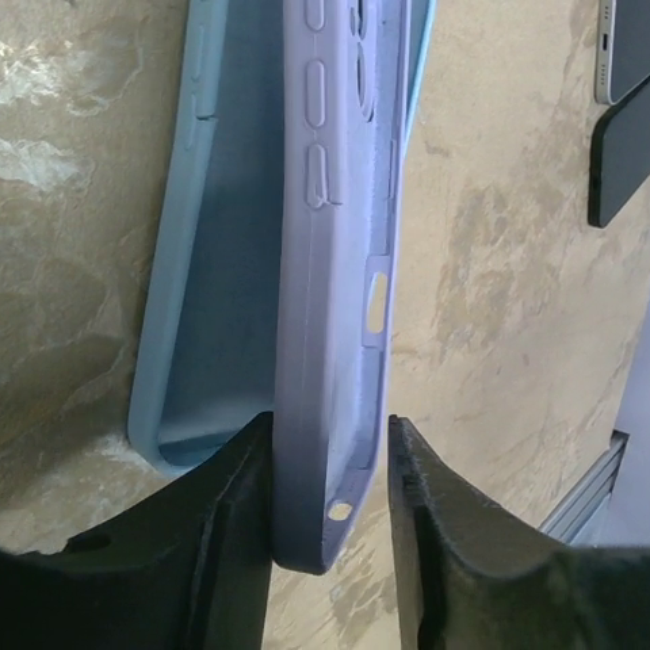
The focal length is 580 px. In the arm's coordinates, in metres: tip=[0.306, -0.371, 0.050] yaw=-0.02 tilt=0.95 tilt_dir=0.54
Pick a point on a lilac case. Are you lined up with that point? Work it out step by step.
Lilac case: at (345, 34)
Going straight down, the gripper lands at: (248, 384)
Gap right in the image ≈ -0.008 m, ignoring height (the point only appears right of the landing spot because of the viewpoint)
Gap up in the image ≈ 0.088 m
Image right, in the arm's axes = (cos(yaw), sin(yaw)) = (cos(-0.02), sin(-0.02)) = (1.000, -0.020)
Image up, in the arm's axes = (-sin(yaw), cos(yaw)) = (0.020, 1.000)
Move = gap right * image right + gap up * image up = -0.008 * (1.000, -0.020) + 0.088 * (0.020, 1.000) = (-0.006, 0.088) m
New position = tip + move = (0.306, -0.371) + (-0.006, 0.088) = (0.300, -0.283) m
Distance to move = sqrt((-0.006)^2 + 0.088^2) = 0.088 m
Lined up (within 0.02 m)? 0.088 >= 0.02, so no
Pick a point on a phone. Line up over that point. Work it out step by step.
Phone: at (637, 134)
Going straight down, the gripper lands at: (248, 384)
Gap right in the image ≈ 0.314 m
Gap up in the image ≈ 0.053 m
Image right, in the arm's axes = (cos(yaw), sin(yaw)) = (cos(-0.02), sin(-0.02)) = (1.000, -0.020)
Image up, in the arm's axes = (-sin(yaw), cos(yaw)) = (0.020, 1.000)
Move = gap right * image right + gap up * image up = 0.314 * (1.000, -0.020) + 0.053 * (0.020, 1.000) = (0.315, 0.047) m
New position = tip + move = (0.306, -0.371) + (0.315, 0.047) = (0.621, -0.324) m
Distance to move = sqrt(0.315^2 + 0.047^2) = 0.318 m
Already lined up (within 0.02 m)? 0.318 >= 0.02, so no
